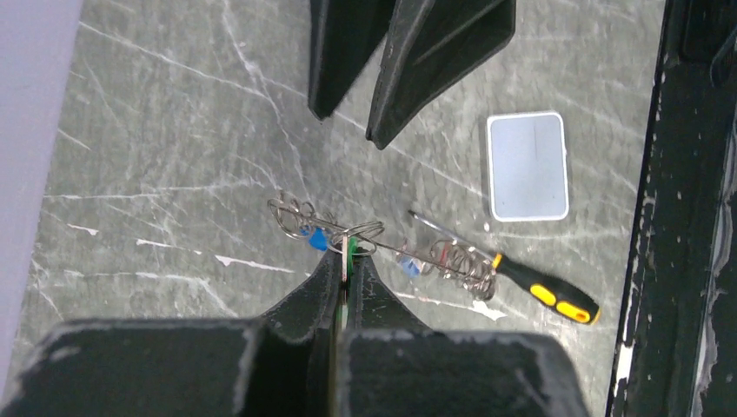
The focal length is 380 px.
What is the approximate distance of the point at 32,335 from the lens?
1.599ft

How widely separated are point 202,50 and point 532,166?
1.349ft

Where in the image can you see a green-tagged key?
(349, 248)

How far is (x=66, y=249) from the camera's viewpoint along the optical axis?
19.16 inches

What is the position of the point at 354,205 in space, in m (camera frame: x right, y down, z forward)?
(-0.015, -0.006, 0.413)

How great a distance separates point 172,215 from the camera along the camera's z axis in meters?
0.458

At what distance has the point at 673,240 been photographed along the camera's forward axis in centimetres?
34.7

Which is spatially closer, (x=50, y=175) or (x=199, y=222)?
(x=199, y=222)

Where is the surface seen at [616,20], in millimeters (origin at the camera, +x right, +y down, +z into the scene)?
(250, -191, 372)

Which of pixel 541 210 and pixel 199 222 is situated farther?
pixel 199 222

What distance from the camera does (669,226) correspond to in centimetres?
34.9

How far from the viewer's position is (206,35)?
467mm

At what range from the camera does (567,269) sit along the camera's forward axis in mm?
365

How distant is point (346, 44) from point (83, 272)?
1.628 feet

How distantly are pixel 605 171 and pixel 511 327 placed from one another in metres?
0.178

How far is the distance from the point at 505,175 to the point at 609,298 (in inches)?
6.05

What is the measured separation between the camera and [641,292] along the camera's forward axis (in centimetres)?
35.0
